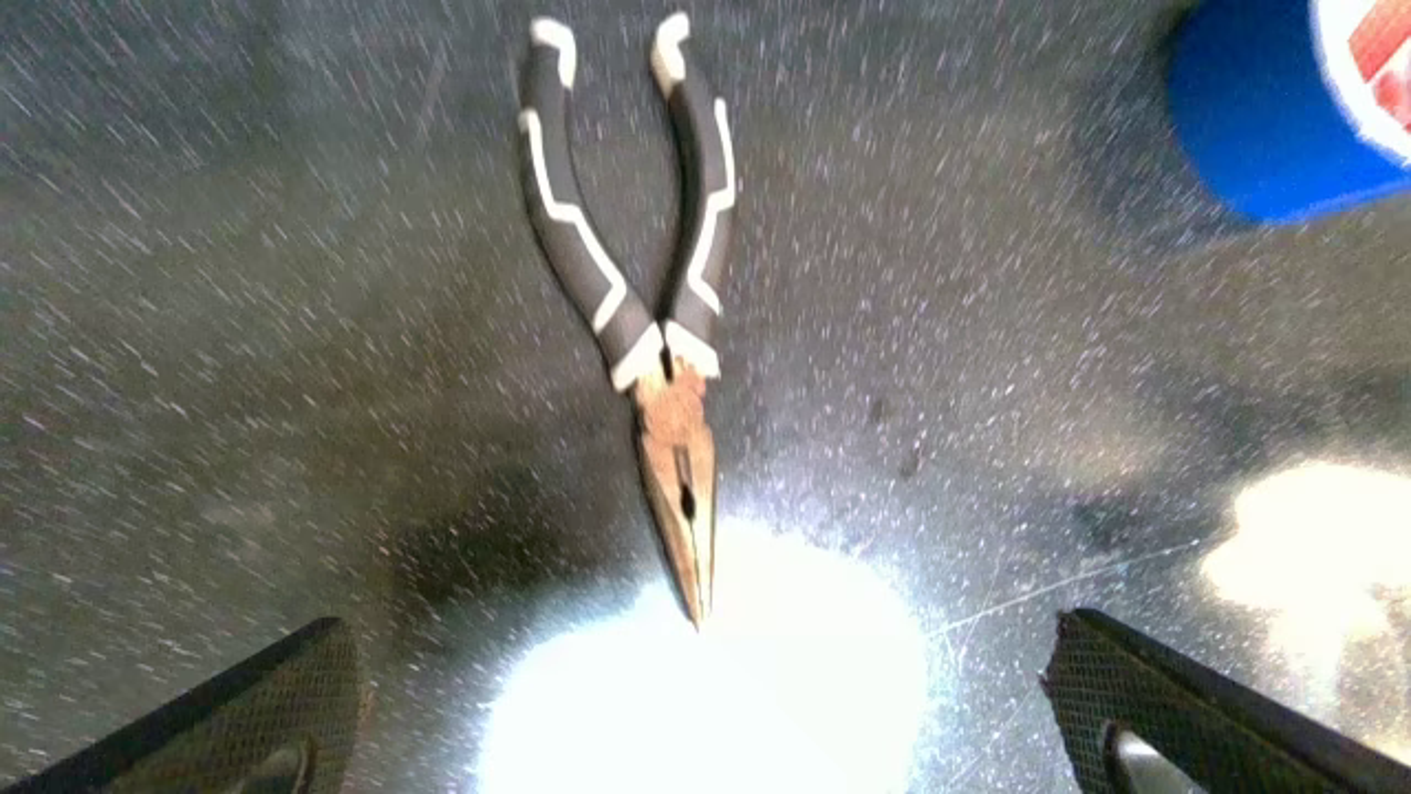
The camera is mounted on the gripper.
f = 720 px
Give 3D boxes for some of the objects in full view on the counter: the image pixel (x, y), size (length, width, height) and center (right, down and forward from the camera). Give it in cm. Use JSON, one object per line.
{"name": "needle nose pliers", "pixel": [666, 365], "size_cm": [17.0, 5.6, 1.6], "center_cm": [-2.0, -2.6, 19.6]}

